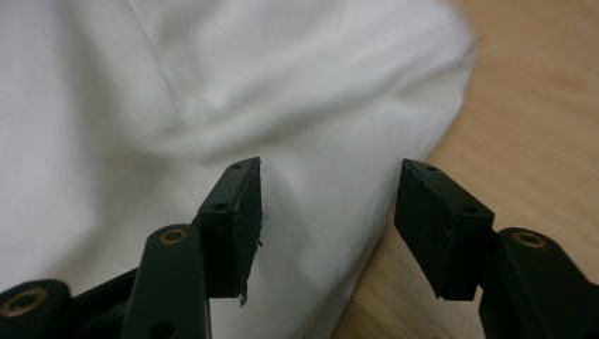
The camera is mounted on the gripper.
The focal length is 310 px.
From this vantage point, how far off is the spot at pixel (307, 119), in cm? Roughly 13.4 cm
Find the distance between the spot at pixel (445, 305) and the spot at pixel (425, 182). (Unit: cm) Roughly 4.8 cm
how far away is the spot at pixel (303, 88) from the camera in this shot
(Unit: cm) Roughly 14.2 cm
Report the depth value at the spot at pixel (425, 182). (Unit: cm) Roughly 8.5 cm
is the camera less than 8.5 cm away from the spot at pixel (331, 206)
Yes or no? No
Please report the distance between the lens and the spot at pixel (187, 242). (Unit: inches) Roughly 2.6 in
